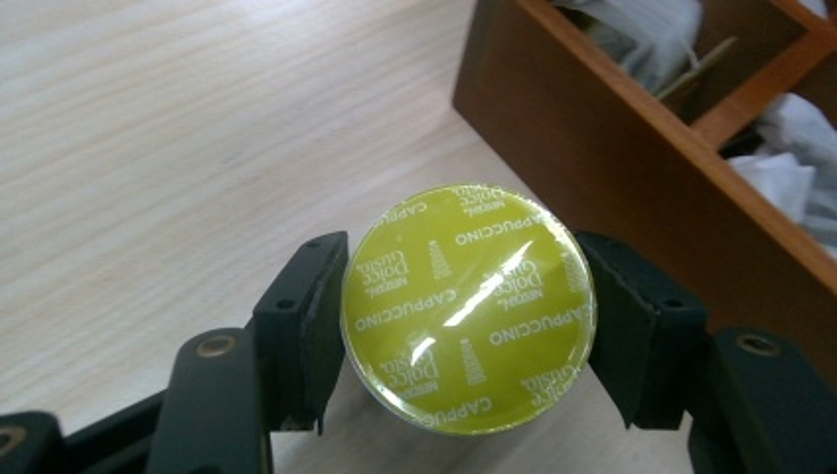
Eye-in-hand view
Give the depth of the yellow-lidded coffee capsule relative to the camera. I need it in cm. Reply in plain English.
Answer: Its depth is about 7.6 centimeters.
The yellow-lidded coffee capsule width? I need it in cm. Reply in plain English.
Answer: 4.7 centimeters
